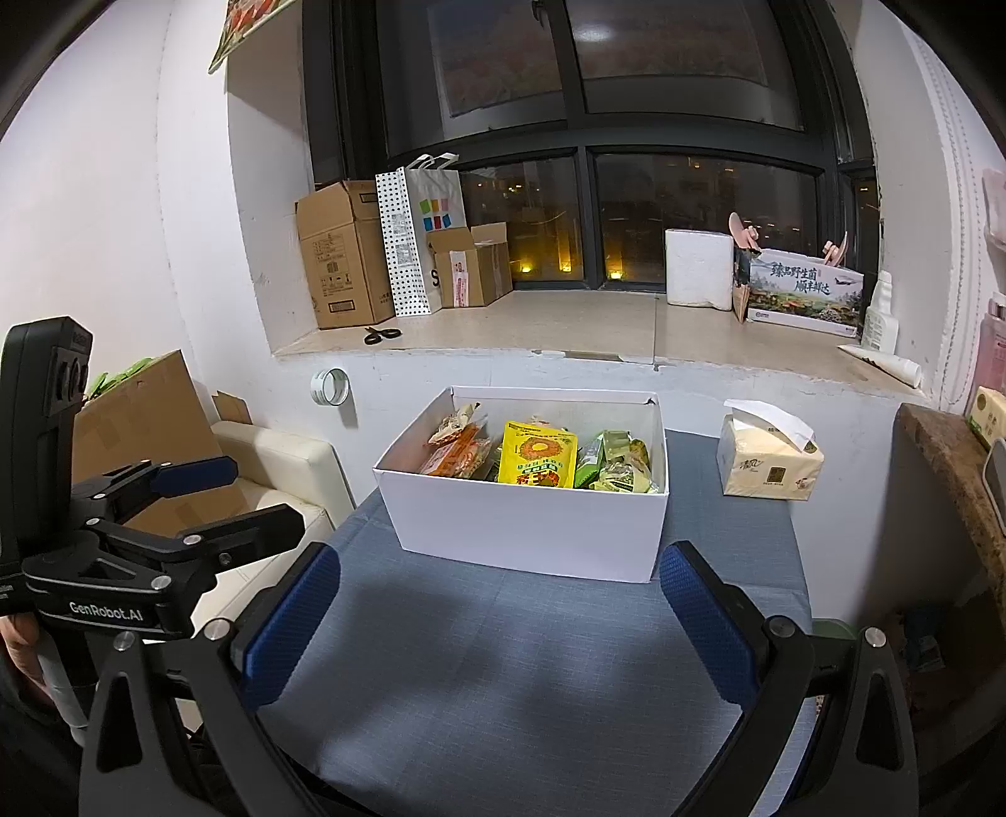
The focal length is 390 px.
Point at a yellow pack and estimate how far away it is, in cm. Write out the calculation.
Pixel: (539, 455)
Opposite edges: (502, 451), (575, 460)
Span in pixels = √((575 − 502)² + (460 − 451)²) = 74 px
Physical span ≈ 8.1 cm
Depth = focal length × physical span / span in pixels = 390 × 8.1 / 74 = 42.7 cm
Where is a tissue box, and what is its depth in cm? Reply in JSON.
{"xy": [759, 460], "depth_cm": 39.3}
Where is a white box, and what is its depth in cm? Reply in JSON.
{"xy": [560, 531], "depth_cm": 34.4}
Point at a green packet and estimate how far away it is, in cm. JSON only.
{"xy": [588, 464], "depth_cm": 40.0}
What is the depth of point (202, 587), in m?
0.09
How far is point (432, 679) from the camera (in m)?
0.29
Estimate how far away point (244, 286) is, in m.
0.80
